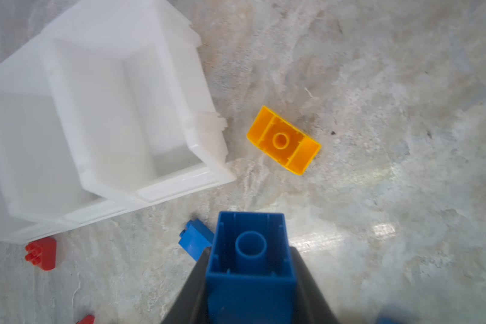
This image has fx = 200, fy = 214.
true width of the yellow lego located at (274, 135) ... 0.03 m
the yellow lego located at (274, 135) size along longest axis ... 0.06 m
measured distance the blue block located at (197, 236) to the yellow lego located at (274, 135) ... 0.15 m
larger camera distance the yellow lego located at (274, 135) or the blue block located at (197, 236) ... the blue block
